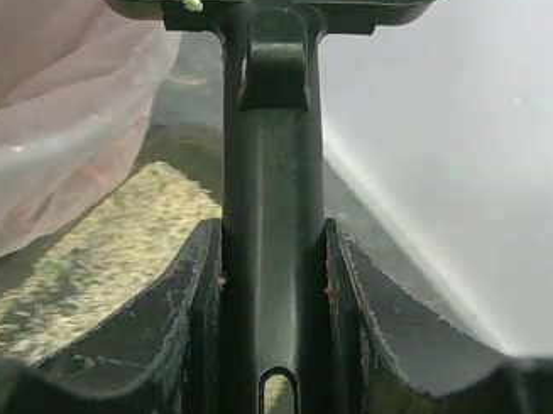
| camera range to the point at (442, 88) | 626mm |
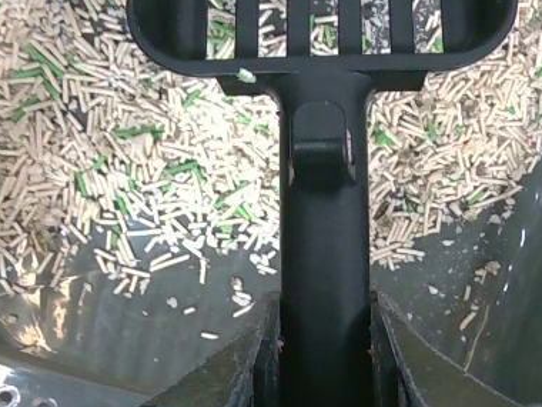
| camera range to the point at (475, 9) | 152mm |
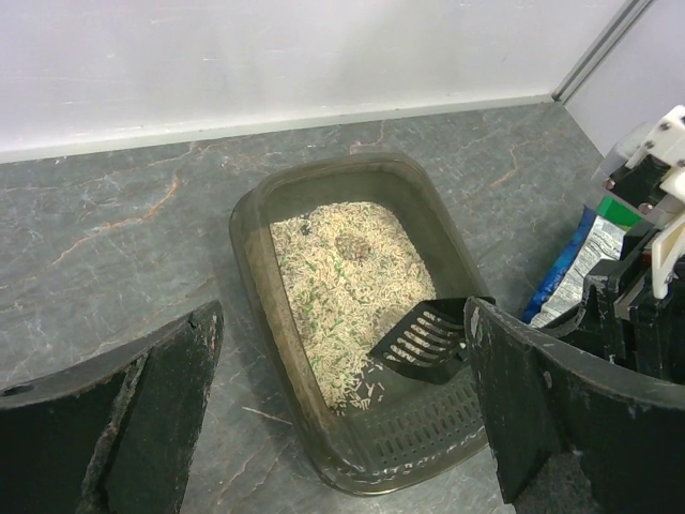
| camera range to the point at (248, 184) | 573mm |
